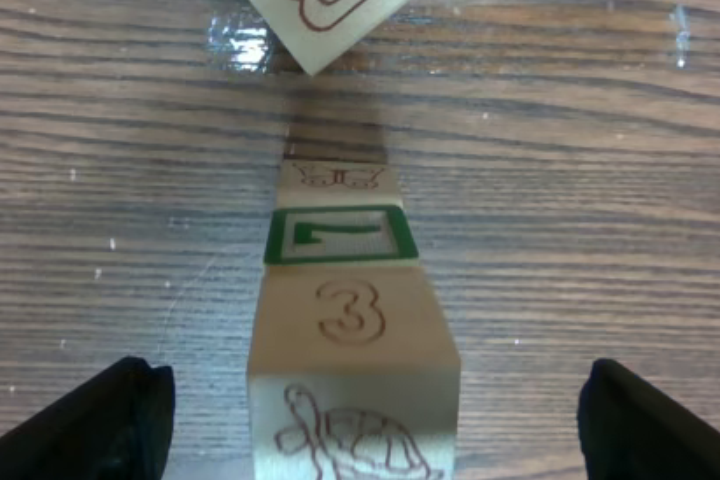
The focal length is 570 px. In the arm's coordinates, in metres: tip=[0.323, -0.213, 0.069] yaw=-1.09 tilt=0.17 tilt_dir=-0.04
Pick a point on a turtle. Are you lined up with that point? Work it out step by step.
Turtle: at (363, 449)
Spot straight below the gripper: (350, 391)
Error right in the image: about 0.001 m
Error up in the image: about 0.000 m
Image right, in the arm's axes = (cos(yaw), sin(yaw)) = (cos(-1.09), sin(-1.09)) = (0.462, -0.887)
Image up, in the arm's axes = (-sin(yaw), cos(yaw)) = (0.887, 0.462)
Move = error right * image right + error up * image up = 0.001 * (0.462, -0.887) + 0.000 * (0.887, 0.462) = (0.000, -0.001) m
Goal = tip + move = (0.323, -0.213) + (0.000, -0.001) = (0.323, -0.214) m
Length of the move = sqrt(0.000^2 + (-0.001)^2) = 0.001 m
Lined up (within 0.02 m)? 0.001 < 0.02, so yes
